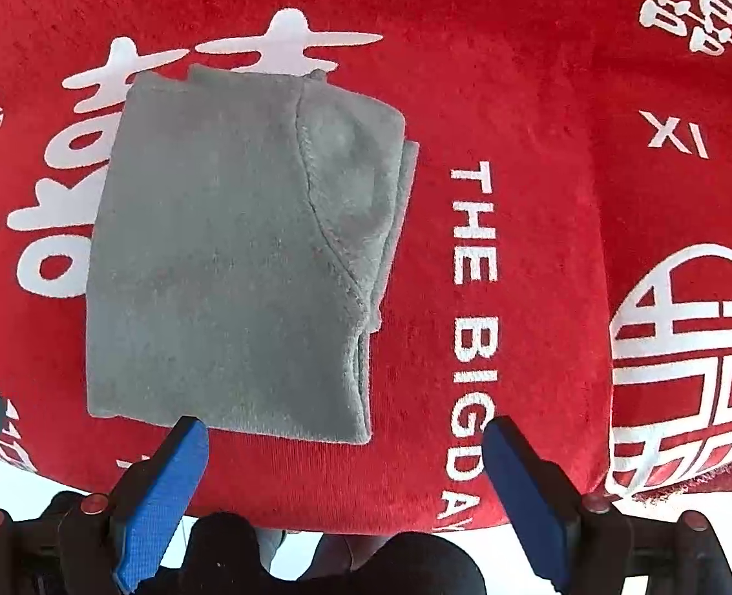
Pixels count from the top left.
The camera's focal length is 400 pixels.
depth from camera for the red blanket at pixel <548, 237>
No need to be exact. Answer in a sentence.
The depth of the red blanket at pixel <548, 237> is 30 centimeters.
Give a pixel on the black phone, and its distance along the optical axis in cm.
I'd need a view that shows the black phone, and this one doesn't.
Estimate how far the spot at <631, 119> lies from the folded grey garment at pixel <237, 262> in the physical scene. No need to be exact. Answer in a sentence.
The spot at <631, 119> lies at a distance from the folded grey garment at pixel <237, 262> of about 42 centimeters.
